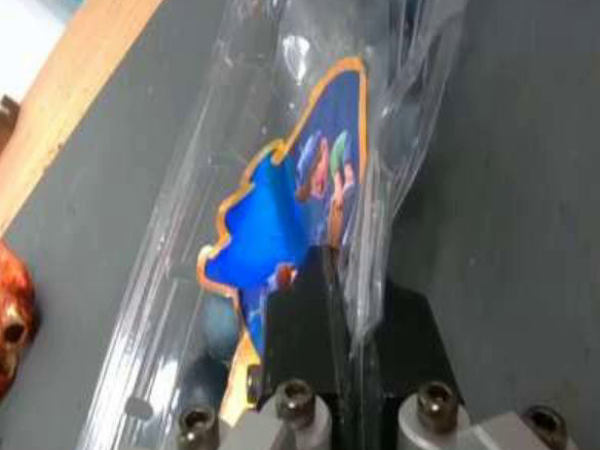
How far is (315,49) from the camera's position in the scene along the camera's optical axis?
0.163m

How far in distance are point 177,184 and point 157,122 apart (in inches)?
2.70

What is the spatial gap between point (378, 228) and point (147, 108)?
0.765ft

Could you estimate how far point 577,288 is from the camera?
0.346 ft

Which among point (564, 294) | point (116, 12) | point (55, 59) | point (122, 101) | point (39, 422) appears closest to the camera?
point (564, 294)

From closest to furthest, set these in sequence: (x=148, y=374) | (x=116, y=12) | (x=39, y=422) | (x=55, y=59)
(x=148, y=374) < (x=39, y=422) < (x=116, y=12) < (x=55, y=59)

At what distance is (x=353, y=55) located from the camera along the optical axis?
147 mm

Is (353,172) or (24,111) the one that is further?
(24,111)

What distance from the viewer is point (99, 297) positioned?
270mm

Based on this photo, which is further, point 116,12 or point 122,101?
point 116,12

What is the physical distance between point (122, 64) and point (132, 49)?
1.2 cm

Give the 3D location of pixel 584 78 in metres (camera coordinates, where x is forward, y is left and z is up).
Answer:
(0.122, -0.069, 0.027)

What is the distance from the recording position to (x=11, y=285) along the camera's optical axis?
1.061 ft

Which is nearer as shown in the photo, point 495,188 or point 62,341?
point 495,188

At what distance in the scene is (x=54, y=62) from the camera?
22.99 inches

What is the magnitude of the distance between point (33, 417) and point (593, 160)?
28.5 centimetres

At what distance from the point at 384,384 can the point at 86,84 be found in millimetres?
425

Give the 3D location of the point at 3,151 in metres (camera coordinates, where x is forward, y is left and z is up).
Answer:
(0.629, 0.377, 0.069)

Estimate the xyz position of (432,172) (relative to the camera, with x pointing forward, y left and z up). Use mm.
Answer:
(144, -38, 11)

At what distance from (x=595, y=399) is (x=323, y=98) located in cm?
9.2

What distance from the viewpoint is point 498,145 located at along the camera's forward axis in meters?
0.132

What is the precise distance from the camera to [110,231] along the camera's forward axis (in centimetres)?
29.0

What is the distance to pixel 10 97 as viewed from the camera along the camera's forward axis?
62.4 centimetres
